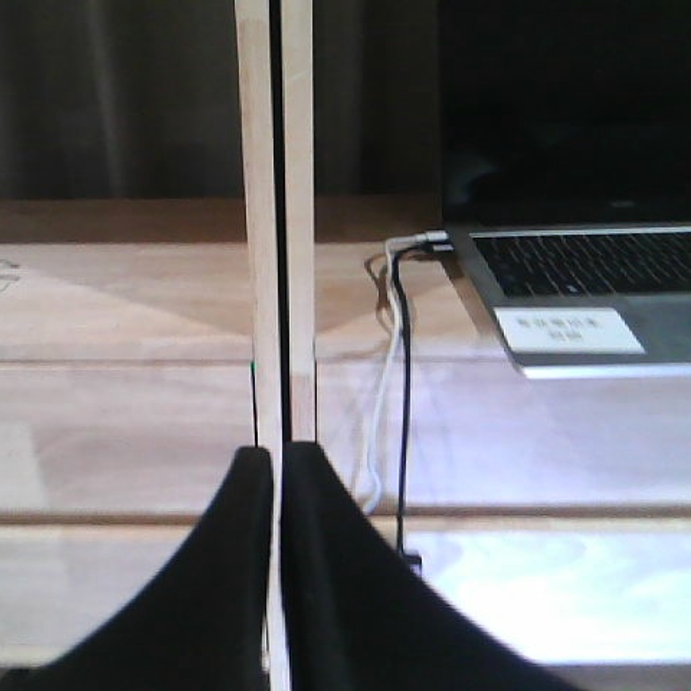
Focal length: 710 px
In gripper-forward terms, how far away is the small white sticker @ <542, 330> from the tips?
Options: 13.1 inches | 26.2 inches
13.1 inches

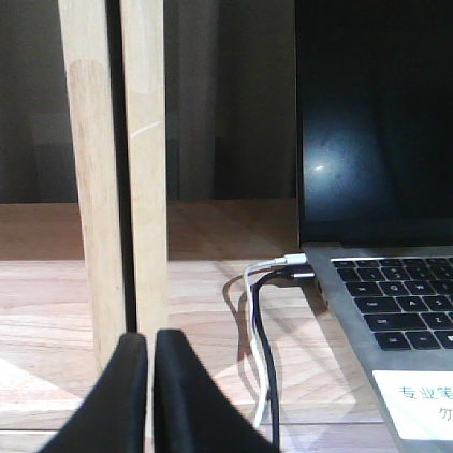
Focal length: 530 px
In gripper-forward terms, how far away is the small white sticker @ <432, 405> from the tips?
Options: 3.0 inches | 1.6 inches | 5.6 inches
5.6 inches

